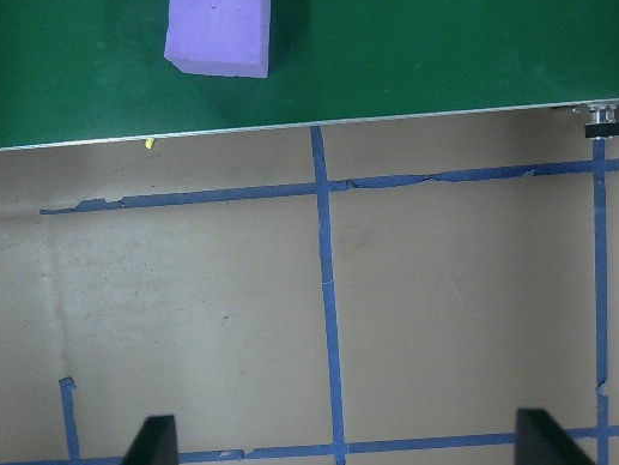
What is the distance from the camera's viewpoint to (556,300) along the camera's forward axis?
0.495 m

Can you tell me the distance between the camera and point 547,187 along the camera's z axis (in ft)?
1.581

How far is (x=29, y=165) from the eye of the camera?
19.09 inches

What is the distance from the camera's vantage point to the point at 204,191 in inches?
19.13

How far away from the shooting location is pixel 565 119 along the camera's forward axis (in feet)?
1.556

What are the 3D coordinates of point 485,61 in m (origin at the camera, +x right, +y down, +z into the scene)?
(0.126, -0.122, 0.395)

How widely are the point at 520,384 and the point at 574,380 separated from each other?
1.91 inches

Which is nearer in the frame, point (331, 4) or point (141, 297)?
point (331, 4)

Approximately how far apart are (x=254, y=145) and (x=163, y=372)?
0.223m

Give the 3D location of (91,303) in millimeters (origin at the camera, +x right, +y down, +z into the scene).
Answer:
(-197, 65, 501)

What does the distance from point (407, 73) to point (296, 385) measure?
289mm

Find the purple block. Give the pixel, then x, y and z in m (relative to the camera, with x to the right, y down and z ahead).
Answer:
(218, 20), at (-0.059, -0.136, 0.353)

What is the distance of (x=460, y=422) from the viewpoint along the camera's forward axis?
510mm

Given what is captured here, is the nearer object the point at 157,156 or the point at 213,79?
the point at 213,79

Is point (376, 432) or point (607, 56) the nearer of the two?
point (607, 56)

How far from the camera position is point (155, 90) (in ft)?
1.309

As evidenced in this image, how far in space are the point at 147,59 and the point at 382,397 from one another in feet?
1.145

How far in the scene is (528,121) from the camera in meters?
0.475
